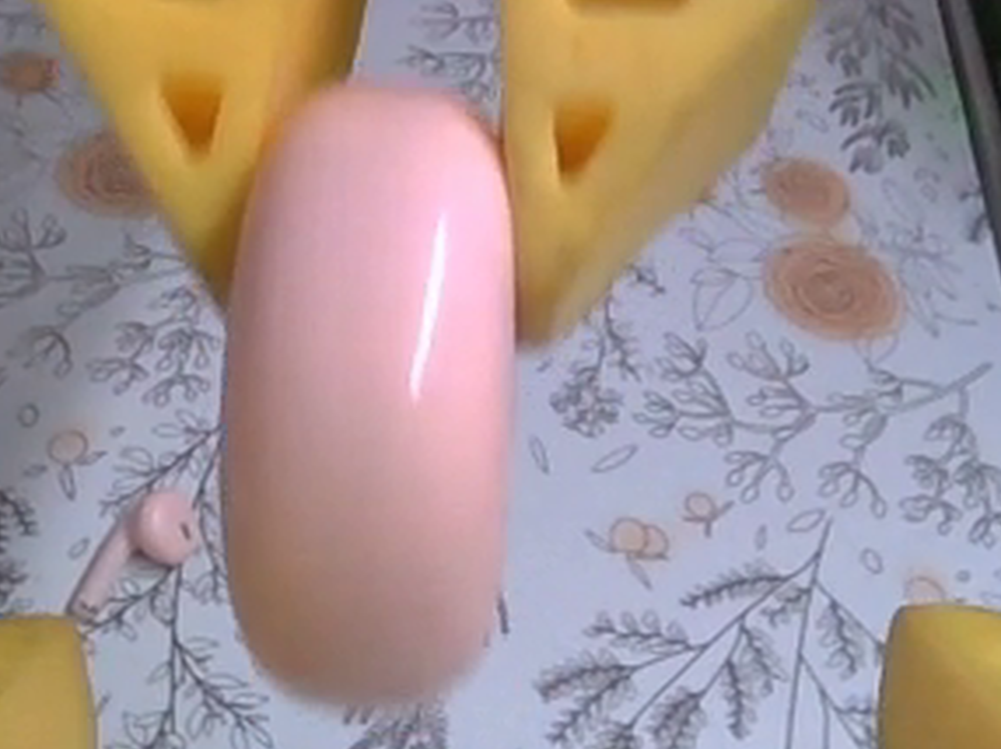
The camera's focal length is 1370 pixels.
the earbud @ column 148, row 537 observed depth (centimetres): 29.4
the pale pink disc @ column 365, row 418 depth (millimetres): 87
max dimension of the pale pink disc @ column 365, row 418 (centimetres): 4.5
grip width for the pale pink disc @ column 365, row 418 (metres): 0.019
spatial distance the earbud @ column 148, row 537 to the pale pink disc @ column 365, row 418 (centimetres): 22.5
